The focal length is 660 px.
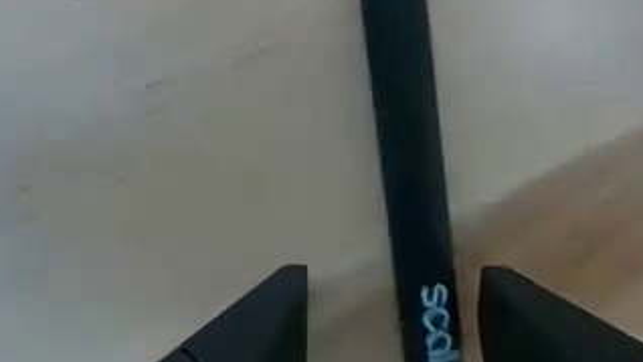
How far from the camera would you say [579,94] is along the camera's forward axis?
10.3 cm

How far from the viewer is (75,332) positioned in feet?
0.36

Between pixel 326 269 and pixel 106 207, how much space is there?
0.04m

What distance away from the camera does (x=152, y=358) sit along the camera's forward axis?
4.33 inches

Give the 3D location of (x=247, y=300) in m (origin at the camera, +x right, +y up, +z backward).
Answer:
(-0.010, -0.016, -0.090)

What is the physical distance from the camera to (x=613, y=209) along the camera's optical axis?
108 millimetres

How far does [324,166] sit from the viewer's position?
0.342ft

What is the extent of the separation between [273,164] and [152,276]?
2.7cm

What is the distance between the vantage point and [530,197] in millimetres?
107

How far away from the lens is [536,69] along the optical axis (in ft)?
0.34

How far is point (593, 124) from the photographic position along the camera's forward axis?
0.10 m

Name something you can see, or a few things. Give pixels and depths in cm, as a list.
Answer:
- black pen [405, 120]: 10.2 cm

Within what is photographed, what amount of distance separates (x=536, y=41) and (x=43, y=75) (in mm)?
76

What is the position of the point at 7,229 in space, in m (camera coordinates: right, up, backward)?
(-0.050, -0.008, -0.105)
